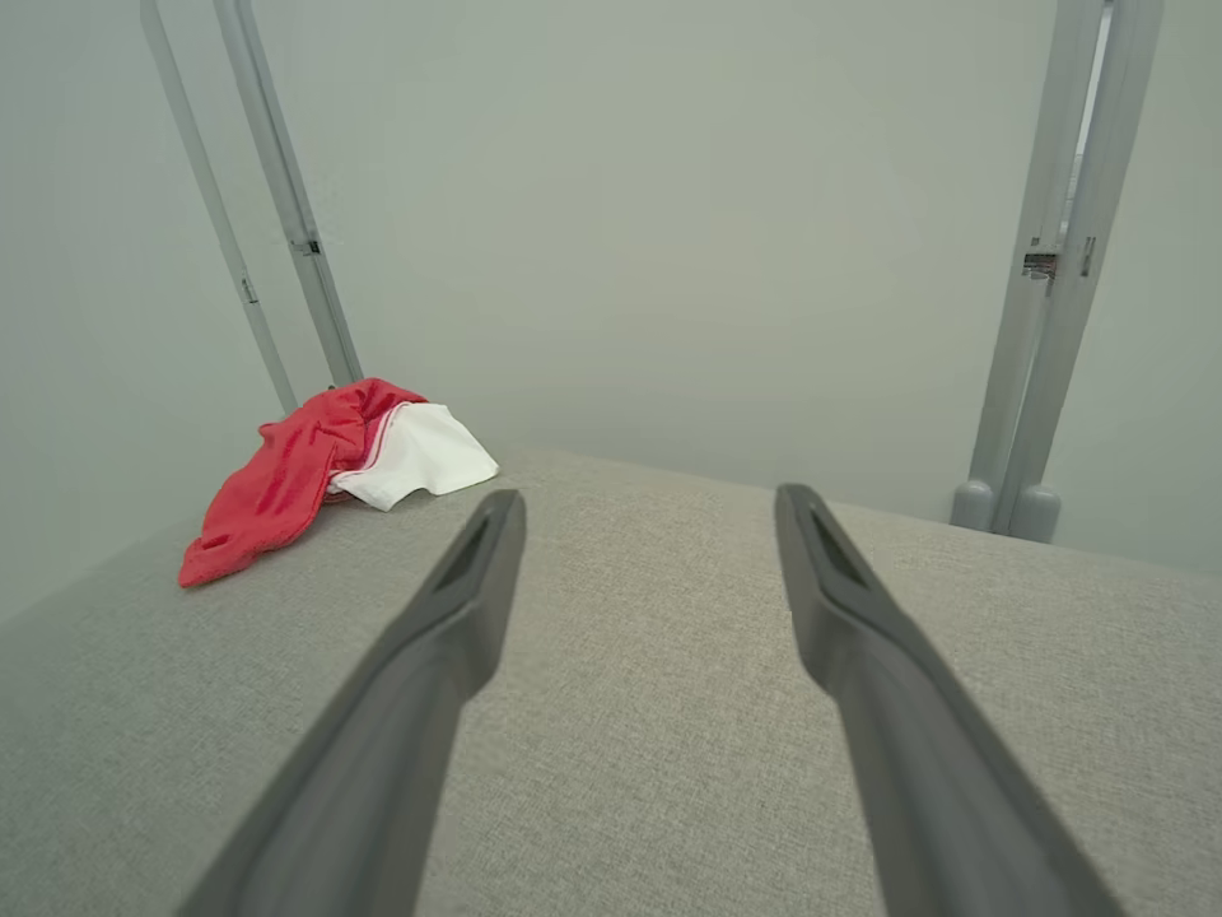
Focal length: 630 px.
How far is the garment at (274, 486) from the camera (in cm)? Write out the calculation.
True size ≈ 23.1 cm
Opposite edges: (183, 585), (375, 378)
Apparent size = √((375 − 183)² + (585 − 378)²) = 282 px
Depth = focal length × true size / apparent size = 630 × 23.1 / 282 = 51.6 cm
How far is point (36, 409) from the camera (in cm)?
66.0
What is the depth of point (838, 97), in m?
0.556
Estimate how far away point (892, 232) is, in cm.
58.6
